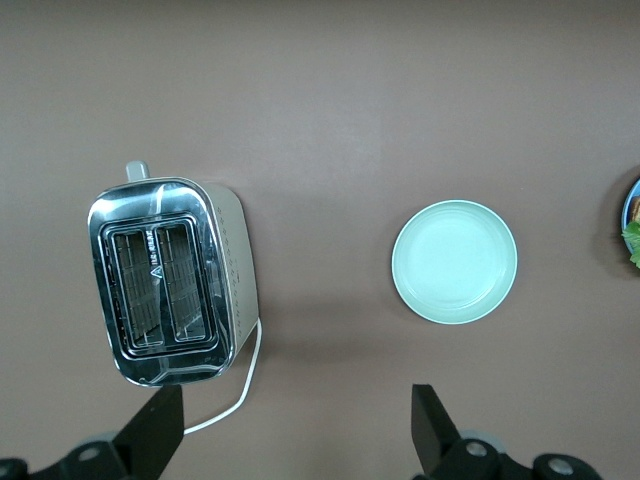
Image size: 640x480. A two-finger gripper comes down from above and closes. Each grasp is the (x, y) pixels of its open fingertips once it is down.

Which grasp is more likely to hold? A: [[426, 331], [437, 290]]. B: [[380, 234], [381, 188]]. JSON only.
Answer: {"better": "A", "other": "misses"}

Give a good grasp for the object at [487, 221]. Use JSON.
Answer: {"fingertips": [[421, 321], [433, 296]]}

